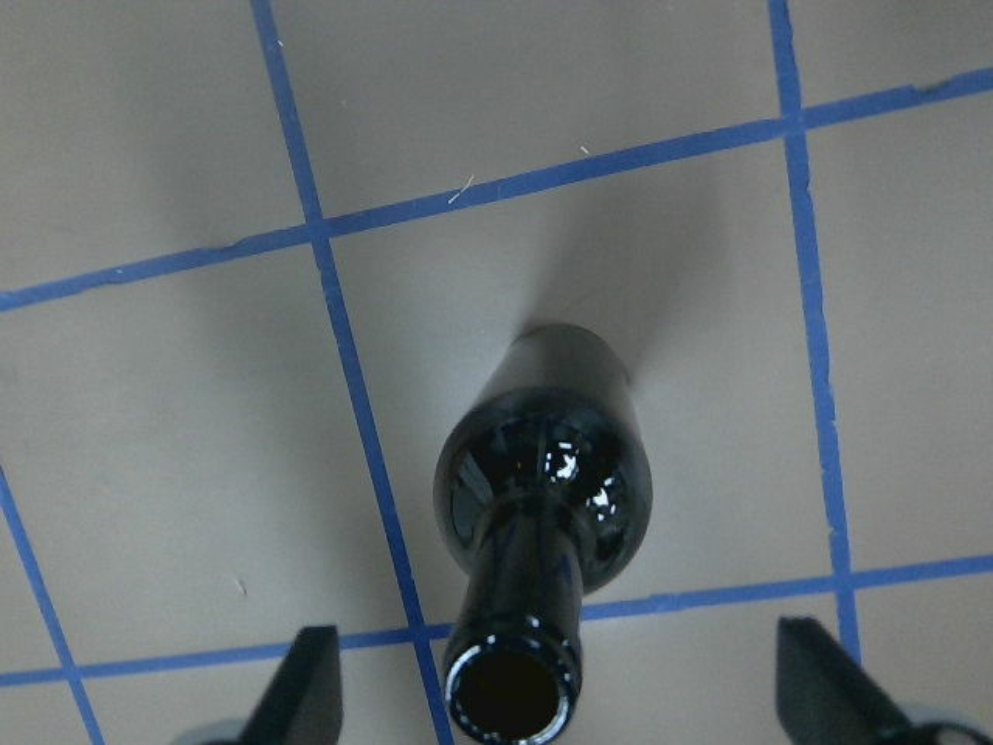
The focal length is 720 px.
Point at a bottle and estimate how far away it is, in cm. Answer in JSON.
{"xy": [543, 480], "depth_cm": 20.7}
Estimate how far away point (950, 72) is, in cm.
32.2
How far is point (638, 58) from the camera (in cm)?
33.7
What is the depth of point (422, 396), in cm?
39.1
